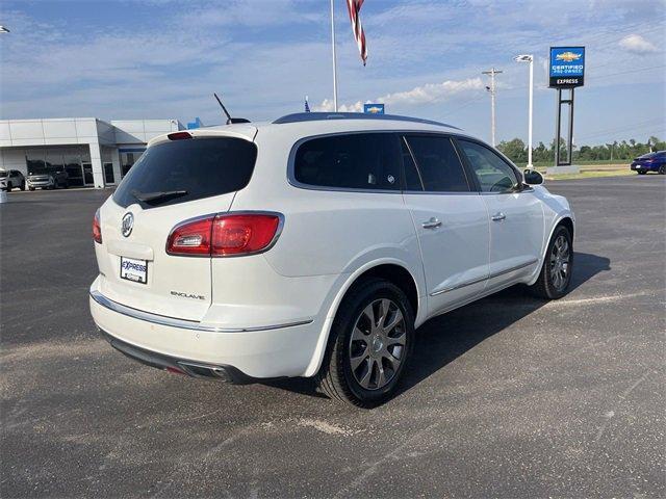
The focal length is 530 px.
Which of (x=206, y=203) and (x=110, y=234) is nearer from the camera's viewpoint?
(x=206, y=203)

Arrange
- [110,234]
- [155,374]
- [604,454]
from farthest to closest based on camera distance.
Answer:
[155,374]
[110,234]
[604,454]

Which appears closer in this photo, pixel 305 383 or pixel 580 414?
pixel 580 414

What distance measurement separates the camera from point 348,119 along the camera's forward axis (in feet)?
11.8

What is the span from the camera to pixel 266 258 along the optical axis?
2789 mm

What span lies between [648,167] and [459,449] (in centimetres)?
3579

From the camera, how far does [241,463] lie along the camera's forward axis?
9.36ft

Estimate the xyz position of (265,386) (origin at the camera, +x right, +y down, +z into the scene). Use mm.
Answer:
(-486, 991, 3809)

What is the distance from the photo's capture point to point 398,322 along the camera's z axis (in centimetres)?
359

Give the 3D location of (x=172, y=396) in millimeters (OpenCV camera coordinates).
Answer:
(-1124, 1030, 3678)

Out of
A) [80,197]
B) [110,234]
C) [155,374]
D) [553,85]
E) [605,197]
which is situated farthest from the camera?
[553,85]

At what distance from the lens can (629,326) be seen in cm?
476

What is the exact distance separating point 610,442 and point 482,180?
2.30 m

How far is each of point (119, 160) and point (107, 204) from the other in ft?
182

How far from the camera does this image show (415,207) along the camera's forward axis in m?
3.66

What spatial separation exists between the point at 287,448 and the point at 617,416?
2000 mm

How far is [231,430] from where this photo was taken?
3201 mm

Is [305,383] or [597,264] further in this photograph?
[597,264]

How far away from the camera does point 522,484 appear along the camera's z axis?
259 centimetres

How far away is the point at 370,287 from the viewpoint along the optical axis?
331 centimetres

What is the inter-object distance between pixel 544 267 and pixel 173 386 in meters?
3.80

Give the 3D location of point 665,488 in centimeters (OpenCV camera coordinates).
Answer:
(160, 115, 254)

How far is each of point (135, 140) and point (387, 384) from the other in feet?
180
